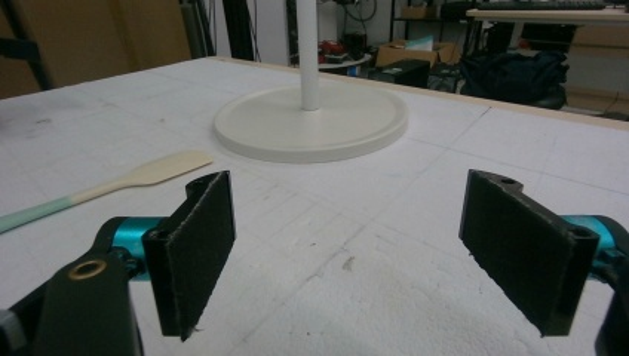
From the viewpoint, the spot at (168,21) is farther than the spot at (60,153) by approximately 1520 millimeters.
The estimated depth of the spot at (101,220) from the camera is 216 millimeters.
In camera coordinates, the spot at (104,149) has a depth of 317 millimeters.
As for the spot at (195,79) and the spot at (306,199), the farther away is the spot at (195,79).
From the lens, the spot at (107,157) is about 300 millimeters away.
